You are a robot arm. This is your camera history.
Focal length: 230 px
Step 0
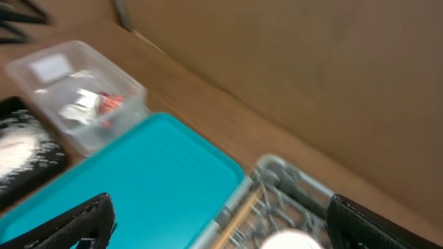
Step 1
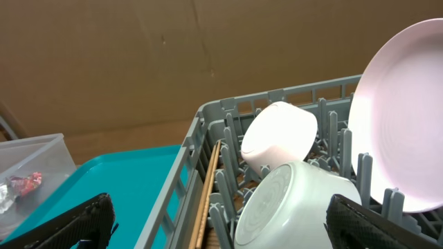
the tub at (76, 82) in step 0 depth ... 68 cm
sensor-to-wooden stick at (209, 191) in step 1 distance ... 34 cm
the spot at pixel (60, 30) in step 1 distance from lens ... 61 cm
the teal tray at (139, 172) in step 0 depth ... 49 cm
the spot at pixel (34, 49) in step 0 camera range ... 81 cm
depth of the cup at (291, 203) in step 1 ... 17 cm
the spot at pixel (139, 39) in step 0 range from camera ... 87 cm
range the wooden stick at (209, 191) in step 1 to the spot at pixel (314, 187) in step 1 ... 19 cm
